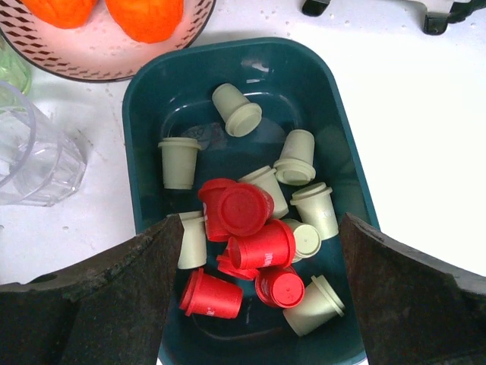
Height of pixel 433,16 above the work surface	16 mm
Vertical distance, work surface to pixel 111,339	183 mm
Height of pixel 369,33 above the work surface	0 mm
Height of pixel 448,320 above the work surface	198 mm
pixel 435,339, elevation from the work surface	193 mm
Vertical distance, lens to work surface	271 mm
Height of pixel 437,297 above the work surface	195 mm
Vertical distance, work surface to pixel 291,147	28 mm
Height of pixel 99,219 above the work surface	0 mm
